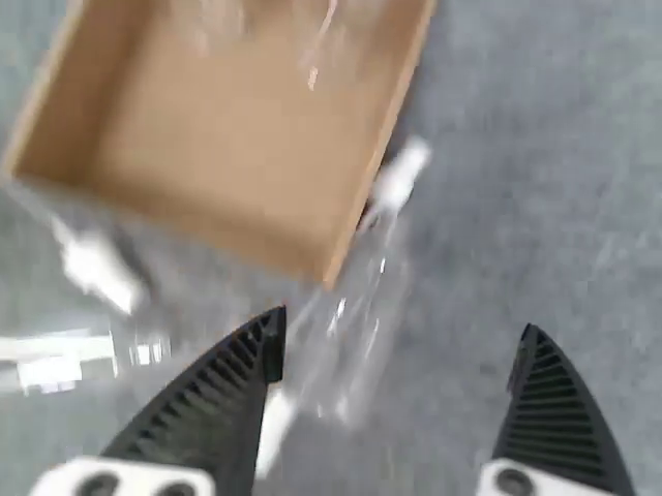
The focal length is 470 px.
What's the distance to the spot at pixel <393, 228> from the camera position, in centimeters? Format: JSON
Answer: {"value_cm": 27.0}
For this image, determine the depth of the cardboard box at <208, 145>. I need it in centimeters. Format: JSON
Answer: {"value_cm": 26.4}
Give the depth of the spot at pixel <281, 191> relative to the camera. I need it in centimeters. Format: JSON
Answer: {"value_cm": 26.4}
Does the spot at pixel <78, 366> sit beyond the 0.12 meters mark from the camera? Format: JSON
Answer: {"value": true}
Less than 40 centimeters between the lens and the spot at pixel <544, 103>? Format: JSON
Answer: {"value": true}
